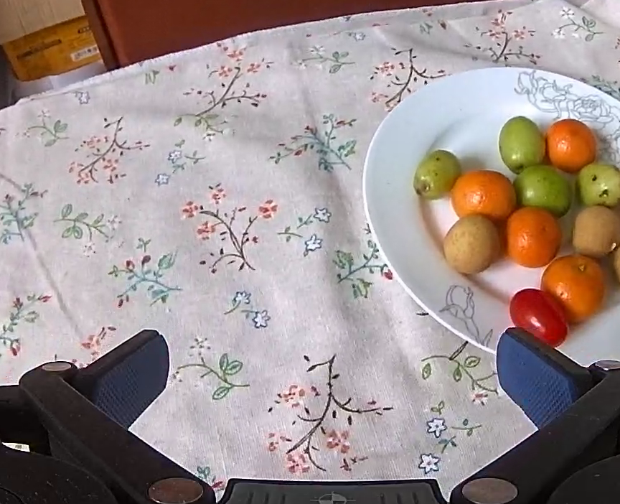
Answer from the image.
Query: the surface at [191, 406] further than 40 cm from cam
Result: nope
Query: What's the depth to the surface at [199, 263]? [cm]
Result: about 27.8 cm
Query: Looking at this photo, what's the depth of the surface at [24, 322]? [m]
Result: about 0.263 m
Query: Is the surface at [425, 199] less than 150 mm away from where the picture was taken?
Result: nope
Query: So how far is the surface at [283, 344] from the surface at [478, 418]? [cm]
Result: about 9.6 cm
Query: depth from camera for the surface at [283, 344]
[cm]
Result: about 25.0 cm
